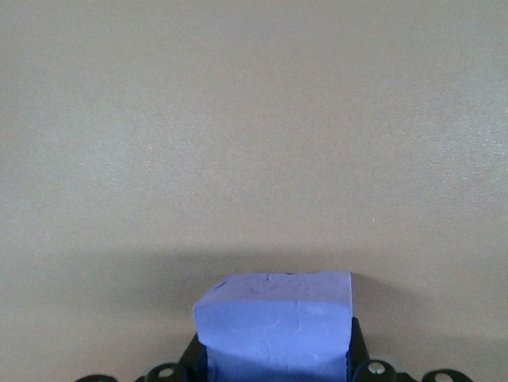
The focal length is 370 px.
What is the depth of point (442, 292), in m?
0.172
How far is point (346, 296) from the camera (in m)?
0.130
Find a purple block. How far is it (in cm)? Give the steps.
Position in the image: (274, 332)
Opposite edges: (208, 352), (347, 349)
Apparent size = √((347 − 208)² + (352 − 349)²) = 139 px
Physical size ≈ 4.7 cm
Depth = focal length × physical size ÷ apparent size = 370 × 4.7 ÷ 139 = 12.5 cm
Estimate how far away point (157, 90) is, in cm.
20.0
